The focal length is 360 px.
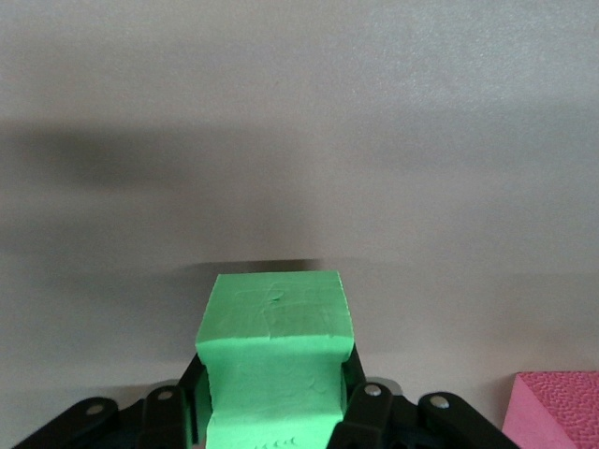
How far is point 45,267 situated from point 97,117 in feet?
0.316

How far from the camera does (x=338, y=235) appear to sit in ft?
0.673

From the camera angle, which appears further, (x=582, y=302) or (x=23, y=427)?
(x=23, y=427)

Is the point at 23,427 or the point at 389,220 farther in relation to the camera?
the point at 23,427

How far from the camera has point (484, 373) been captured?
238 mm

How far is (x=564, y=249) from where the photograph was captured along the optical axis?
21.0 centimetres

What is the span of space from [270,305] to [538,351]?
191 millimetres

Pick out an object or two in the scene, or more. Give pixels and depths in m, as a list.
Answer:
- green block (273, 360): 0.135 m

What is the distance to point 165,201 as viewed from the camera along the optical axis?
198 mm

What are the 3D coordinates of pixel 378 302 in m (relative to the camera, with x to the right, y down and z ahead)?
(0.047, 0.047, 0.220)

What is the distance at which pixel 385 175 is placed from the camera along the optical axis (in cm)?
19.5

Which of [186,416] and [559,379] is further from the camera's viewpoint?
[559,379]

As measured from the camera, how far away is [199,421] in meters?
0.124

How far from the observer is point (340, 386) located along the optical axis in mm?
139

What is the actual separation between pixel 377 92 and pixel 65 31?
15.3 centimetres

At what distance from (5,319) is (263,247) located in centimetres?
16.8

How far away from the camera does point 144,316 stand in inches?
8.70

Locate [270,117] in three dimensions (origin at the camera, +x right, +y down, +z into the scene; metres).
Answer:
(-0.016, -0.055, 0.184)
